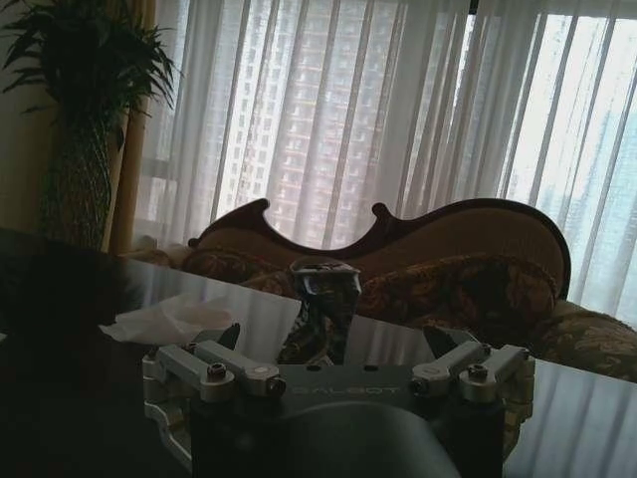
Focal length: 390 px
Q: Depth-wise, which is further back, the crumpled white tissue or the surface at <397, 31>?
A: The surface at <397, 31>
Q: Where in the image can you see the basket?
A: Not in view
